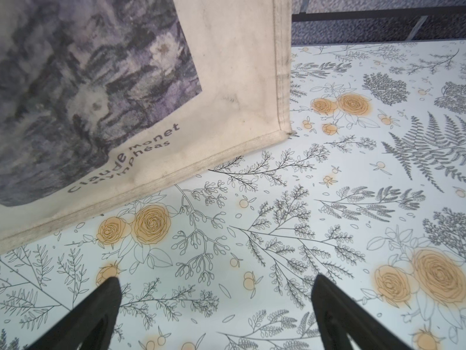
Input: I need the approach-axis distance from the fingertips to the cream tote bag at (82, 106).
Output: About 5.8 centimetres
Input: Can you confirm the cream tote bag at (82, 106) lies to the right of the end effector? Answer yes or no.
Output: No
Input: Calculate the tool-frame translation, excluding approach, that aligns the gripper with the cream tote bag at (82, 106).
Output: Left: 7.7 centimetres, up: 6.9 centimetres
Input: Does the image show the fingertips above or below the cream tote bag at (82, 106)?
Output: Below
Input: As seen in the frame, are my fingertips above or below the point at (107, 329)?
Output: Above
